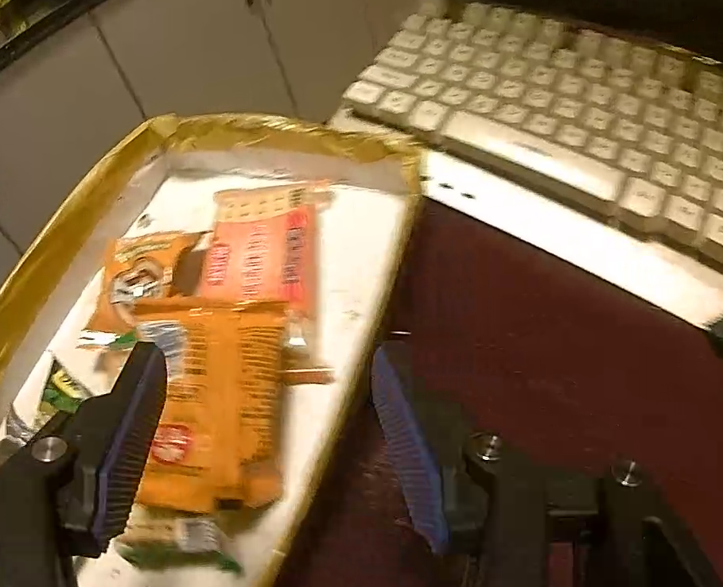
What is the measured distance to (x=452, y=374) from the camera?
0.21 metres

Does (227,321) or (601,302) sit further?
(601,302)

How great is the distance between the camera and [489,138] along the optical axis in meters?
0.26

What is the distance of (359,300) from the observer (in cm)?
24.0

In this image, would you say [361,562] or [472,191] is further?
[472,191]

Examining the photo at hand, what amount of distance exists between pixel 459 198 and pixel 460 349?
9.0 cm

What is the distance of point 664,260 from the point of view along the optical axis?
0.22 metres

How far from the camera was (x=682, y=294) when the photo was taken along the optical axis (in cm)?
20.6

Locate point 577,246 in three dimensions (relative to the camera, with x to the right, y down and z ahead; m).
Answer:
(0.112, -0.020, 0.234)

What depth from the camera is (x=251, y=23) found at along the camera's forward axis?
99.7 cm

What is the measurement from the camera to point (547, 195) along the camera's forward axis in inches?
9.96

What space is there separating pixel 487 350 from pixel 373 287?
0.213ft

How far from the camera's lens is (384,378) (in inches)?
4.43

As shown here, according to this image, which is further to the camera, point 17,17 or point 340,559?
point 17,17

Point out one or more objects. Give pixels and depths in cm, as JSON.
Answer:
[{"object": "dark red desk mat", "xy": [550, 366], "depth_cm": 20.6}, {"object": "orange barcode-printed packet", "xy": [221, 396], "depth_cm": 17.5}, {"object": "cream keyboard", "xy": [630, 134], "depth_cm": 23.1}]

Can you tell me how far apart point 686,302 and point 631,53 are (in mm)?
156

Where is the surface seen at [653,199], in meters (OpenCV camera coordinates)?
(0.149, -0.040, 0.212)

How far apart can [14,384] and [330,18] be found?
124.8 cm
